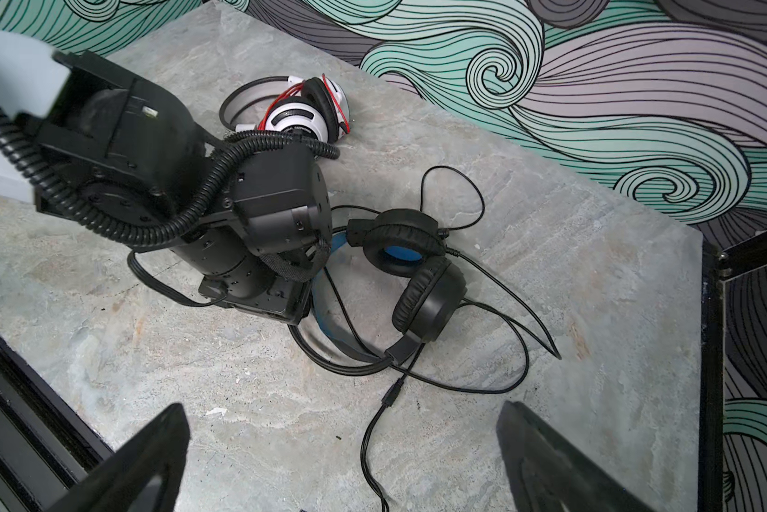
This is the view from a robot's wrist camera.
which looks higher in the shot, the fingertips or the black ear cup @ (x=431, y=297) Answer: the black ear cup @ (x=431, y=297)
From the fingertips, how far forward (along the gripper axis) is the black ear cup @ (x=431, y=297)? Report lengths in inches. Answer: 8.4 inches
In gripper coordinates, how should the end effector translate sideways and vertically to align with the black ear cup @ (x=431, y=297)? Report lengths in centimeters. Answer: right 9.8 centimeters; down 11.6 centimeters
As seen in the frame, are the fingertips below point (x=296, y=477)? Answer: no
